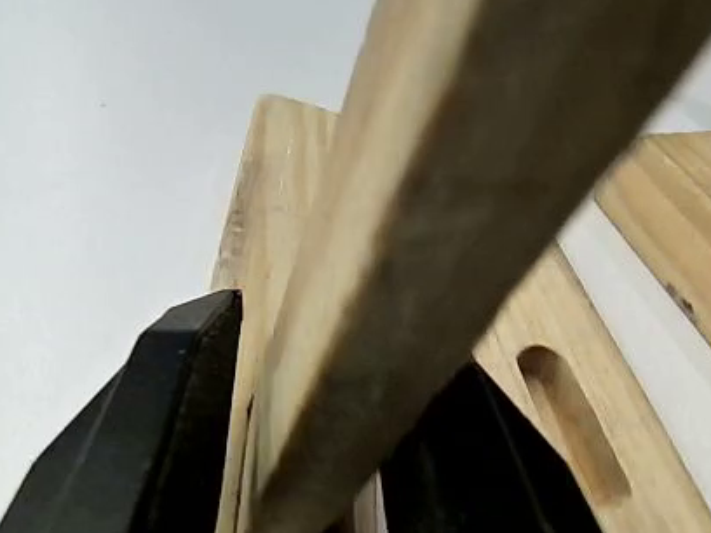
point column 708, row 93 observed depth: 255 millimeters
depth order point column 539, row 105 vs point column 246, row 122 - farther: point column 246, row 122
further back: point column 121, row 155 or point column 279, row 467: point column 121, row 155
